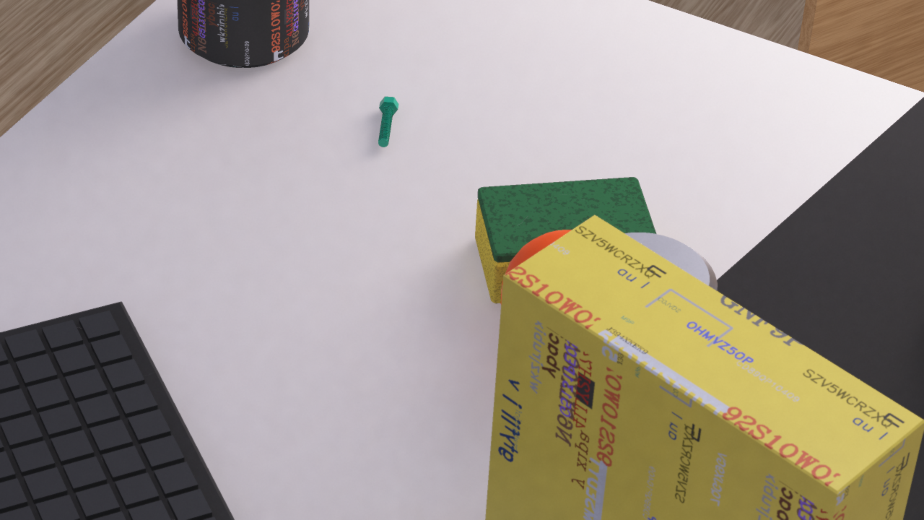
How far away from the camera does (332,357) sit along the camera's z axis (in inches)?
48.98

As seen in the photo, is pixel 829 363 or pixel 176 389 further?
pixel 176 389

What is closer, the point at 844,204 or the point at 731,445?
the point at 731,445

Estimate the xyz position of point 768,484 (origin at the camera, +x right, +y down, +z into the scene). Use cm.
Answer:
(11.4, 8.4, 92.4)

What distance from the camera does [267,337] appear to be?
1.253 m

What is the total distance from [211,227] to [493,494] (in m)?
0.317

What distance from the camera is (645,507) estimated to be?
98.6 centimetres

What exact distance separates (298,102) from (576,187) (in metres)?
0.191

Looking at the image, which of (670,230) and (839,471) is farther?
(670,230)

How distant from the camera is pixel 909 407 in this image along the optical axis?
123.5cm

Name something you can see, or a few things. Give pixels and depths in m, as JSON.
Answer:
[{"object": "bolt", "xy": [388, 113], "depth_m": 1.387}]

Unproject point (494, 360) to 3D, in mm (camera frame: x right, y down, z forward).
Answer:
(17, 51, 1247)

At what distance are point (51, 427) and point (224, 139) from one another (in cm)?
25.7

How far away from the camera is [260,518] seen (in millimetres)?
1158

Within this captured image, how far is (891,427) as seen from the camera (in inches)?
36.43

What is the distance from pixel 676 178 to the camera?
1366 millimetres

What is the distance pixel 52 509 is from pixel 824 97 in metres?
0.536

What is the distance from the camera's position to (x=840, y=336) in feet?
4.174
